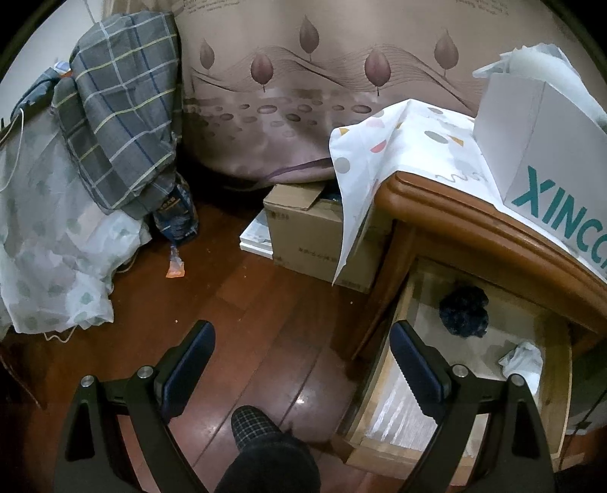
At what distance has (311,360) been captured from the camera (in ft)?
1.751

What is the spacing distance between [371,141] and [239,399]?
63.0 cm

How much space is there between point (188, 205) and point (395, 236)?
2.373 feet

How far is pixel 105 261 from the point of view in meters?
0.605

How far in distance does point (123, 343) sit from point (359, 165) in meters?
0.810

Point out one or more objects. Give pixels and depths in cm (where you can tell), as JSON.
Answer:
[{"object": "spotted cloth", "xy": [398, 144], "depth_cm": 19.9}, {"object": "white cloth", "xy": [523, 360]}, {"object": "nightstand", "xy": [474, 224], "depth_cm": 13.6}, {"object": "sheer cloth", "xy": [49, 242]}, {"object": "cardboard box", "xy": [314, 235], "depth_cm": 55.5}, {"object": "open wooden drawer", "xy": [383, 379], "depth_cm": 20.3}]

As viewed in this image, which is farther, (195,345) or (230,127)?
(230,127)

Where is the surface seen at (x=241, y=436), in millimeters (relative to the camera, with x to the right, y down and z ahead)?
(-123, 360, 358)

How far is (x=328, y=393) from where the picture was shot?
47.9 centimetres

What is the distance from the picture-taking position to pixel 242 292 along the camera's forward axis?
662 millimetres

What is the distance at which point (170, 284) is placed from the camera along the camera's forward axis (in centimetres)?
68.2

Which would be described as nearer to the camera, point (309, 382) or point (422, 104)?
point (422, 104)

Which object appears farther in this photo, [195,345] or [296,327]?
[296,327]

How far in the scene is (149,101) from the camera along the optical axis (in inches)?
19.78

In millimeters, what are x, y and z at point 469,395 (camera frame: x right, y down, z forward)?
(54, 45, 51)

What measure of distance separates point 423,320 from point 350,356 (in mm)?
271

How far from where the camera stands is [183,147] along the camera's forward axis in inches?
30.05

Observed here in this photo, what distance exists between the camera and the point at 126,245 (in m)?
0.650
